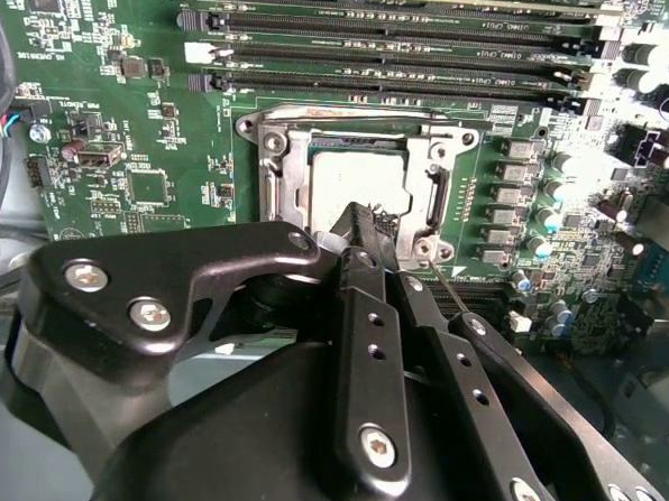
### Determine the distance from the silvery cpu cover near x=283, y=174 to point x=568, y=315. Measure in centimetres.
16.3 centimetres.

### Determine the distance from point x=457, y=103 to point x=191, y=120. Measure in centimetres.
11.2 centimetres.

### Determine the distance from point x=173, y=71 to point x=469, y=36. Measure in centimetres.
11.8 centimetres.

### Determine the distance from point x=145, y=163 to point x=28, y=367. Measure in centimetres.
13.9 centimetres.

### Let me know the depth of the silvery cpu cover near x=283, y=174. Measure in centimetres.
19.1 centimetres.

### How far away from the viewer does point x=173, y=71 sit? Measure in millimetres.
177 millimetres.

